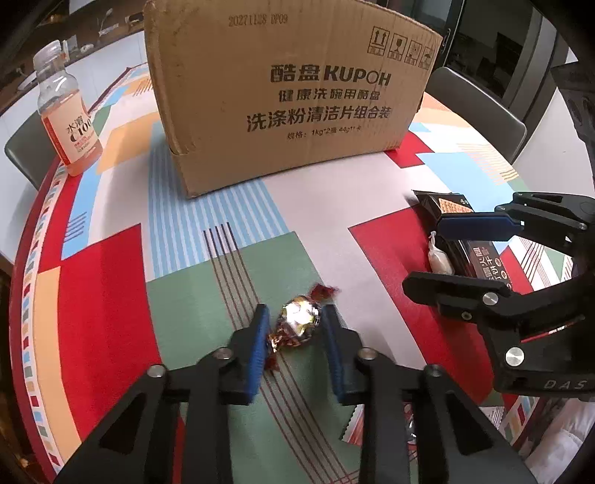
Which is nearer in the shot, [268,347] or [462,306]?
[462,306]

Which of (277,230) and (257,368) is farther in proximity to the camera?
(277,230)

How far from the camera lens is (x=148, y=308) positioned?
0.394ft

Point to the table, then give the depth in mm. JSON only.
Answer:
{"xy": [327, 216], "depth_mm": 168}

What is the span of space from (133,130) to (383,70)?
312 mm

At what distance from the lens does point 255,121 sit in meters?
0.130

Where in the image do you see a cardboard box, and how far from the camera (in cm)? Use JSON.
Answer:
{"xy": [286, 89], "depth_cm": 11.8}

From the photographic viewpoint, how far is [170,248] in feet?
0.469

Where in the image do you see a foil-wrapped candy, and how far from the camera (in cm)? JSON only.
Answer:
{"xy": [299, 320], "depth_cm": 11.2}

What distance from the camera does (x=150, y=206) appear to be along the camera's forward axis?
0.526 ft

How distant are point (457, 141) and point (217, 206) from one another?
1.316 feet

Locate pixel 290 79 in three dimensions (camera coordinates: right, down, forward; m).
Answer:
(-0.003, -0.108, 0.112)

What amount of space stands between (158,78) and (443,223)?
18.7 centimetres

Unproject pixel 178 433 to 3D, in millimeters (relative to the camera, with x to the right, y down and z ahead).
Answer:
(-64, 100, 84)

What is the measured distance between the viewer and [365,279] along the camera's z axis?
145mm

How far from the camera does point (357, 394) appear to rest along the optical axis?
64 millimetres

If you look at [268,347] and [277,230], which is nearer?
[268,347]

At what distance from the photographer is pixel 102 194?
0.541 ft

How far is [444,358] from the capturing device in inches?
4.68
